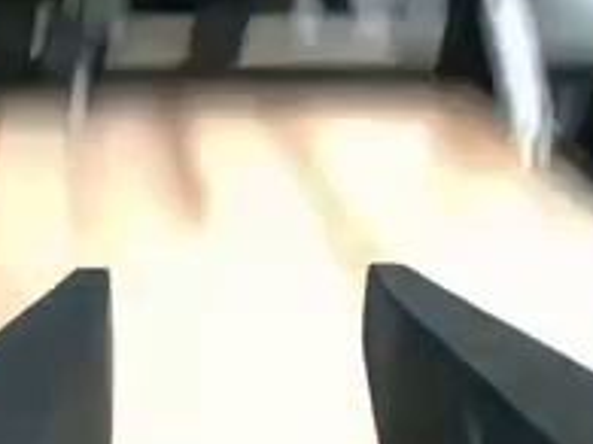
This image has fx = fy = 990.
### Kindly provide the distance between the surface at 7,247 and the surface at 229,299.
Roughly 127 mm

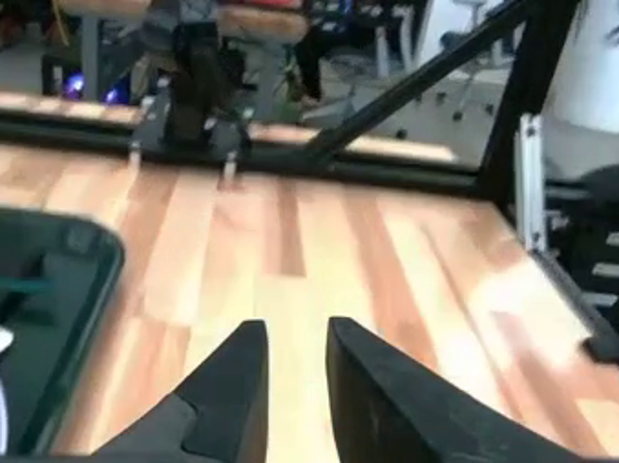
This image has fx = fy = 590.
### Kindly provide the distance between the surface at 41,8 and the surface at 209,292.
Roughly 4051 mm

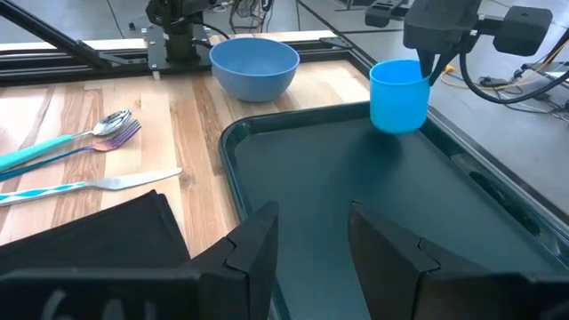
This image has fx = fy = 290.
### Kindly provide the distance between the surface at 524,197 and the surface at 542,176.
Roughly 1955 mm

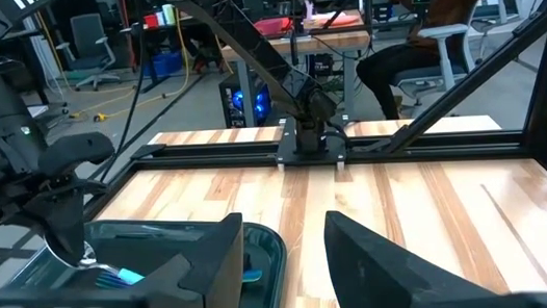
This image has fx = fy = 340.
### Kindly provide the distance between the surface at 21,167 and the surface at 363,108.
Roughly 2587 mm

